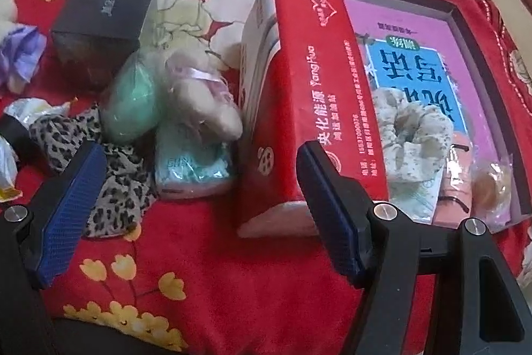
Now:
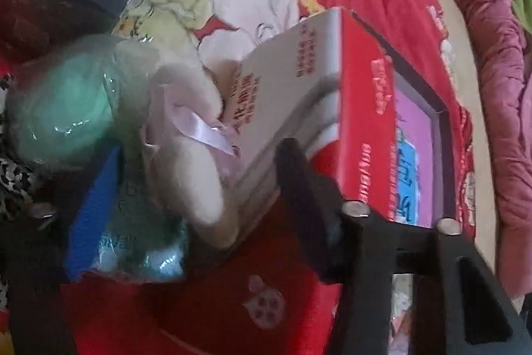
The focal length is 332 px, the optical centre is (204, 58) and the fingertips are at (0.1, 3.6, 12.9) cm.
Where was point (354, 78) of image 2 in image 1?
[290, 13]
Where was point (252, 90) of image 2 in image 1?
[245, 53]
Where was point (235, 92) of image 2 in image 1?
[241, 60]
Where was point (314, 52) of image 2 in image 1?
[262, 9]
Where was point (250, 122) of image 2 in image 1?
[246, 71]
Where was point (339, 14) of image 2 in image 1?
out of view
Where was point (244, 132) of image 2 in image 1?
[245, 79]
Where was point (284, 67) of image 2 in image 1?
[253, 28]
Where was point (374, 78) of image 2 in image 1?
[314, 5]
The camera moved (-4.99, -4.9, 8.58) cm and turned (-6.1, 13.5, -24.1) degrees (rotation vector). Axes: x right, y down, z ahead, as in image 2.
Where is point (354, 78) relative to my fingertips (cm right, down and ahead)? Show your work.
In image 1: (290, 13)
Lens distortion: large, but it mostly cancels out here
Without the rotation = (290, 13) rotated by (6.1, -13.5, 24.1) degrees = (230, 2)
Shift in x = 230 − 354 = -124 px
Pixels from centre = 230 − 204 = 26 px
Depth = (focal length × move right − pixels from centre × move ahead) / shift = (332 × (-4.99) − 26 × 8.58) / (-124) = (-1656.68 − 223.08) / (-124) = -1879.76 / (-124) = 15.2 cm
Right of the camera ≈ 7.4 cm
Down from the camera ≈ 1.0 cm
From the fingertips = (right, down, depth) − fingertips = (7.4, 1.0, 15.2) − (0.1, 3.6, 12.9) = (7.3, -2.6, 2.3) cm
If I closed now, would that point be between the fingertips? no
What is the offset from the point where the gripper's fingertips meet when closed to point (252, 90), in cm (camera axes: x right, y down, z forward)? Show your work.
In image 1: (245, 53)
Lens distortion: small
Without the rotation = (245, 53) rotated by (6.1, -13.5, 24.1) degrees = (175, 19)
Shift in x = 175 − 252 = -77 px
Pixels from centre = 175 − 204 = -29 px
Depth = (focal length × move right − pixels from centre × move ahead) / shift = (332 × (-4.99) − (-29) × 8.58) / (-77) = (-1656.68 − (-248.82)) / (-77) = -1407.86 / (-77) = 18.3 cm
Right of the camera = (x − centre x) × depth / focal length = (252 − 204) × 18.3 / 332 = 2.6 cm
Down from the camera = (y − centre y) × depth / focal length = (90 − 58) × 18.3 / 332 = 1.8 cm
From the fingertips = (right, down, depth) − fingertips = (2.6, 1.8, 18.3) − (0.1, 3.6, 12.9) = (2.5, -1.8, 5.4) cm
If I closed now, would that point be between the fingertips? no
